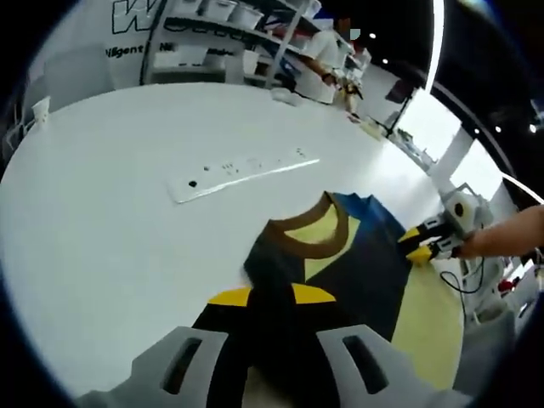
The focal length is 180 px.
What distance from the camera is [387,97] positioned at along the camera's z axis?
163.7 centimetres

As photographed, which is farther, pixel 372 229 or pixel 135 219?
pixel 372 229

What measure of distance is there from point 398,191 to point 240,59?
2.022 metres

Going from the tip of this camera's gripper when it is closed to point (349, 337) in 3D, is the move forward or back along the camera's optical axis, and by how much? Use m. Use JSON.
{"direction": "back", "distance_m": 0.076}

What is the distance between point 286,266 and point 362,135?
95.0 centimetres

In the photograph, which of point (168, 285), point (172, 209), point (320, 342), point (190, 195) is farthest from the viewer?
point (190, 195)

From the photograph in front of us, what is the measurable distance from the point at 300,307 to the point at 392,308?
0.560 ft

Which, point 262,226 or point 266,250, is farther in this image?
point 262,226

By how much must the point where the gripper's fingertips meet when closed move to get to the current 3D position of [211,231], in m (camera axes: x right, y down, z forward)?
(-0.058, -0.024, 0.037)

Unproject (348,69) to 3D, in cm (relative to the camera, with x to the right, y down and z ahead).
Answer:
(175.9, -325.4, 321.2)

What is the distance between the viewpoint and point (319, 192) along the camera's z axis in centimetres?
27.3

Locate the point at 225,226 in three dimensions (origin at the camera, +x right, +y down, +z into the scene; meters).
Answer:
(-0.049, 0.023, 0.172)

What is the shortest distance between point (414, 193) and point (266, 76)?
2155 millimetres

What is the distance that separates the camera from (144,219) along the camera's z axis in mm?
138

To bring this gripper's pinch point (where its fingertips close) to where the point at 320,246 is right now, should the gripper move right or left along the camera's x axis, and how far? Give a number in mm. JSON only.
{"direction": "right", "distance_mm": 53}

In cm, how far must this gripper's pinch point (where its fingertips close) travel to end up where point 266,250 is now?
4.0

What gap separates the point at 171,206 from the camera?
162 mm

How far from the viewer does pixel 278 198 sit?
229mm

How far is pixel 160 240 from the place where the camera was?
13.3 centimetres

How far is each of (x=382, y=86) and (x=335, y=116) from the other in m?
4.502

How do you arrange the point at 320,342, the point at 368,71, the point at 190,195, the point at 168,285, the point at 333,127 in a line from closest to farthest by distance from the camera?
1. the point at 320,342
2. the point at 168,285
3. the point at 190,195
4. the point at 333,127
5. the point at 368,71

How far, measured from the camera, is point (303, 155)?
352mm

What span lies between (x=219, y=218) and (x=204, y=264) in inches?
2.11

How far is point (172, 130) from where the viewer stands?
0.850 ft

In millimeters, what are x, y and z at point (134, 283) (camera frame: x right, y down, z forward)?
(-110, 62, 98)

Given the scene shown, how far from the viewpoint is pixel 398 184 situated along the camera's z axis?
0.504 metres

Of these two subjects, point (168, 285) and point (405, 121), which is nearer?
point (168, 285)
